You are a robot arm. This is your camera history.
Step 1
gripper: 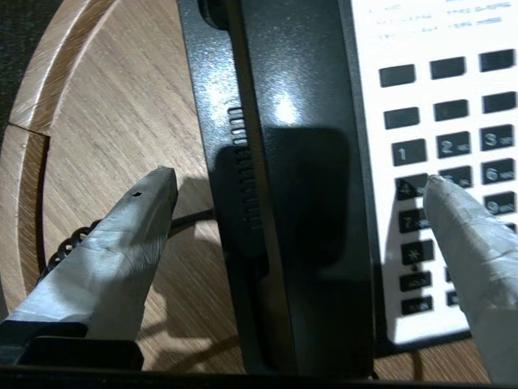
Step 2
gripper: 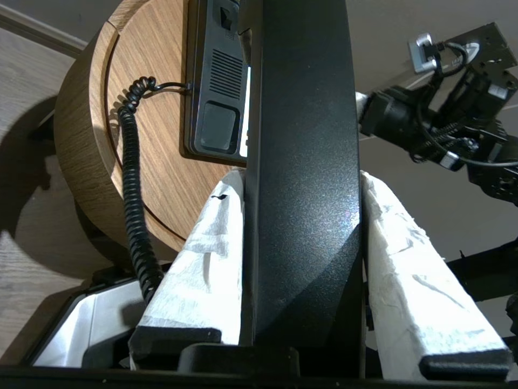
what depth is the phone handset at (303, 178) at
9.9 cm

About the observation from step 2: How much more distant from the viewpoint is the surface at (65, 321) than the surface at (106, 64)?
23.7 cm

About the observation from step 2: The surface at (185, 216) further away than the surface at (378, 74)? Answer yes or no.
no

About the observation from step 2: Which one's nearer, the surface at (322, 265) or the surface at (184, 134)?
the surface at (322, 265)

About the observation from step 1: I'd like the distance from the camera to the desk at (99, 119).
19.0 cm

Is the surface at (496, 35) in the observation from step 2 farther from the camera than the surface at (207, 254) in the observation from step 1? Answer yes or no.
yes

